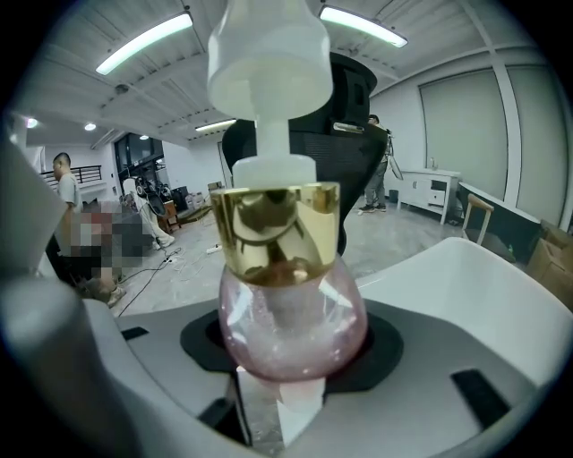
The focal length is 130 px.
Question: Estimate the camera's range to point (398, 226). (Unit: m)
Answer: 1.586 m

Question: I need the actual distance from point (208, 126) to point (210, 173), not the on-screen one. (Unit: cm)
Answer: 202.0 cm

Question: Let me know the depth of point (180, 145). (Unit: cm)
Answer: 364.8 cm

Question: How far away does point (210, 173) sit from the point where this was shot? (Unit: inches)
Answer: 179.1 in

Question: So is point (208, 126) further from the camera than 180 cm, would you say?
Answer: yes

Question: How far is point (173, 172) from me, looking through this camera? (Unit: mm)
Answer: 4087 mm

